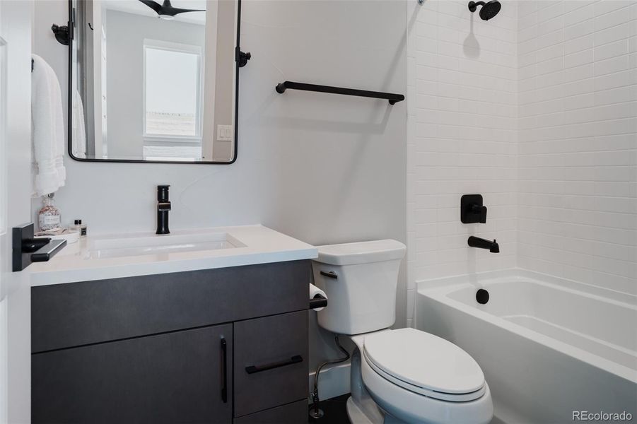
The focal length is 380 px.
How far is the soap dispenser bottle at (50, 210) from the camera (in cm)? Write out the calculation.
Opposite edges: (46, 195), (50, 230)
Actual span: about 11.6 cm
Span in pixels = sqrt((50 - 46)^2 + (230 - 195)^2) = 35 px
Depth = focal length * actual span / span in pixels = 380 * 11.6 / 35 = 125.9 cm
